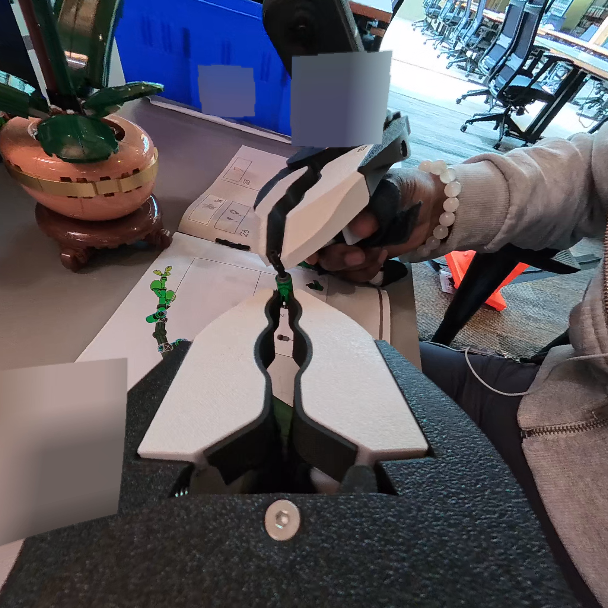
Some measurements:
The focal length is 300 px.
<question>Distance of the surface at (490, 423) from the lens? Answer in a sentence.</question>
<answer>From where the picture was taken, the surface at (490, 423) is about 0.295 m away.</answer>
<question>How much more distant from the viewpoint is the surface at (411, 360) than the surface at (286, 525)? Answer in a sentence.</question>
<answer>The surface at (411, 360) sits deeper in the scene than the surface at (286, 525), by 0.161 m.</answer>
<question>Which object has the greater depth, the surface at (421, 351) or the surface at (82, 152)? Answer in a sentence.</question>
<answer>Between the surface at (421, 351) and the surface at (82, 152), the one lying at greater depth is the surface at (421, 351).</answer>
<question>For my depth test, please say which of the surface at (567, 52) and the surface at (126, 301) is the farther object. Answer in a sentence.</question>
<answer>Of the surface at (567, 52) and the surface at (126, 301), the more distant from the viewpoint is the surface at (567, 52).</answer>
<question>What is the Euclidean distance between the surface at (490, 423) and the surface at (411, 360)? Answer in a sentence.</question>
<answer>From the surface at (490, 423) to the surface at (411, 360) it is 0.151 m.</answer>
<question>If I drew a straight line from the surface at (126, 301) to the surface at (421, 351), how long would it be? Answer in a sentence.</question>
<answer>The Euclidean distance from the surface at (126, 301) to the surface at (421, 351) measures 0.335 m.</answer>
